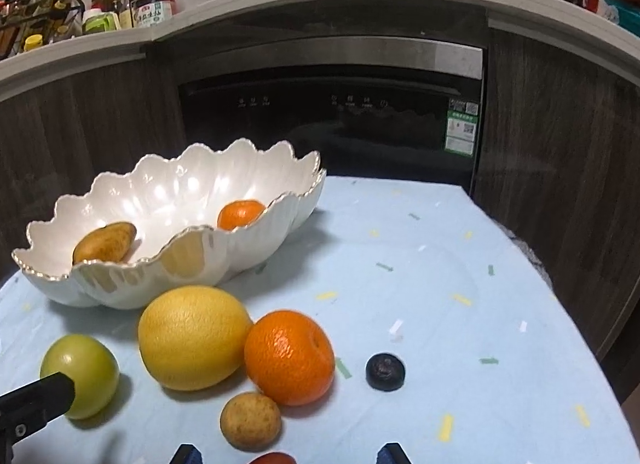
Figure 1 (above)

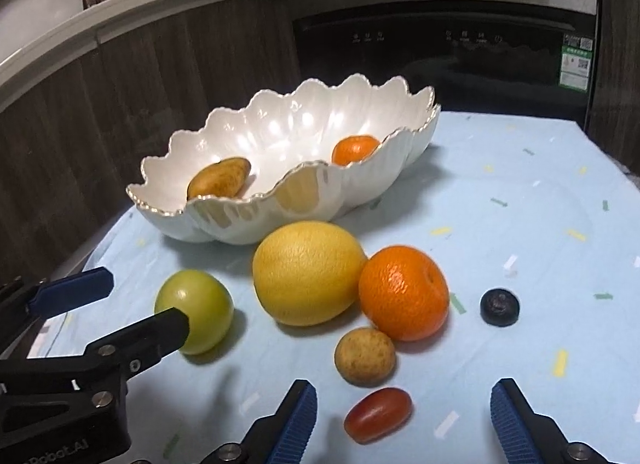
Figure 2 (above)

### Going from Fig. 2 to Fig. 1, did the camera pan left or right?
Right

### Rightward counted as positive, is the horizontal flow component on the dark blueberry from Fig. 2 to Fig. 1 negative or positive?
Negative

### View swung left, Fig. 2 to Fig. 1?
No

